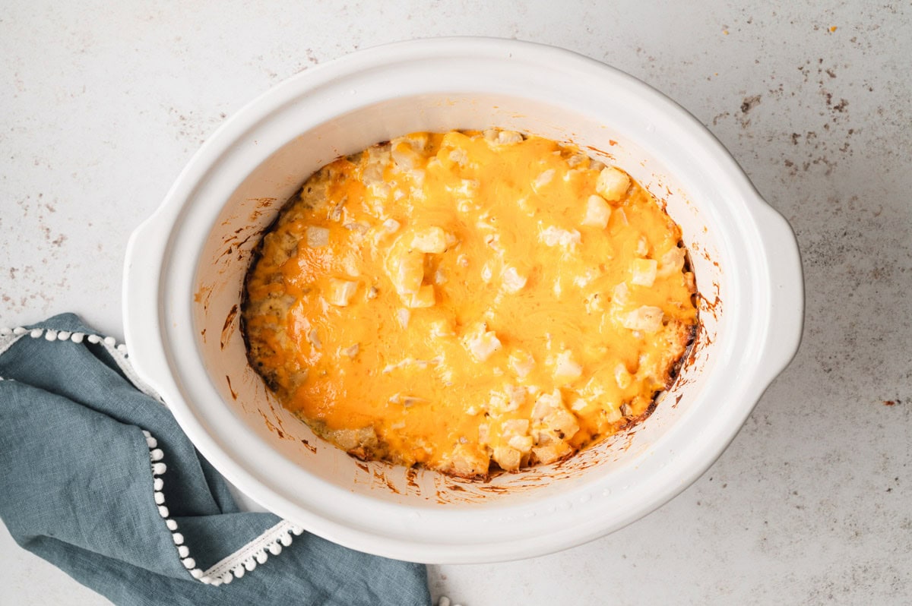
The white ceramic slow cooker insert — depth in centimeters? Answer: 49.2
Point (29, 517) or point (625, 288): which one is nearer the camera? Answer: point (625, 288)
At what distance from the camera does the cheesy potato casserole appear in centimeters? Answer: 52.7
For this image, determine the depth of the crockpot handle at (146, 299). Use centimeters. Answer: 47.5
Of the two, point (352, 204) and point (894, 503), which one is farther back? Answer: point (894, 503)
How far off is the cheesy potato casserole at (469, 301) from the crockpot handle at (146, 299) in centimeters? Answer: 16.8
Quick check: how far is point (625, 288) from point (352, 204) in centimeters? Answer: 15.6
